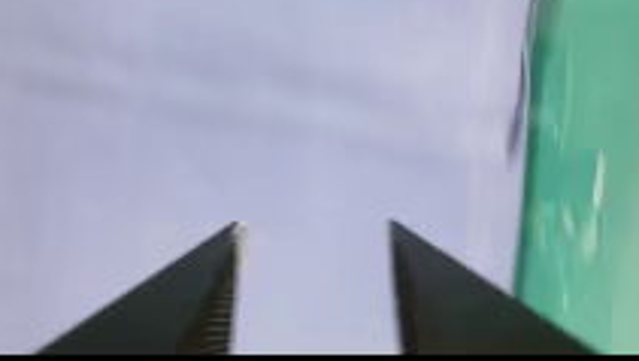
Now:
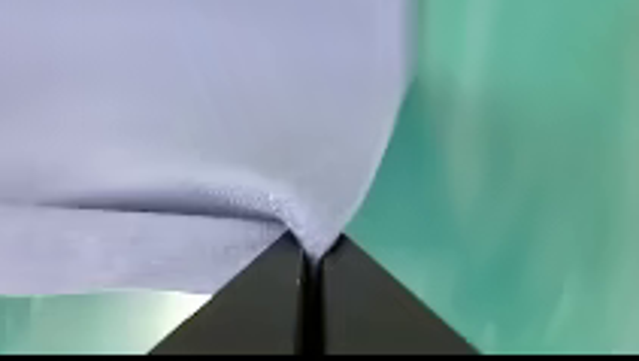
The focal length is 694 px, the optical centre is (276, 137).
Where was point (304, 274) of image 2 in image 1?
on the gripper
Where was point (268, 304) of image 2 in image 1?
on the gripper
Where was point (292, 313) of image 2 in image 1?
on the gripper
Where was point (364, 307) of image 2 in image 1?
on the gripper
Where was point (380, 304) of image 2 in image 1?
on the gripper
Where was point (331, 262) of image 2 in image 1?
on the gripper
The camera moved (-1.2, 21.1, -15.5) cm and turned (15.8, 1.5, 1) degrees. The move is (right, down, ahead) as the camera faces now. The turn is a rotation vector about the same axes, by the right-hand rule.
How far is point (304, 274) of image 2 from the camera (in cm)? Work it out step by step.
Same point in image 1: it moves with the camera, so can't triangulate
Depth ≈ 13.6 cm
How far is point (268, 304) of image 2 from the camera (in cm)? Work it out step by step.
Same point in image 1: it moves with the camera, so can't triangulate
Depth ≈ 12.0 cm
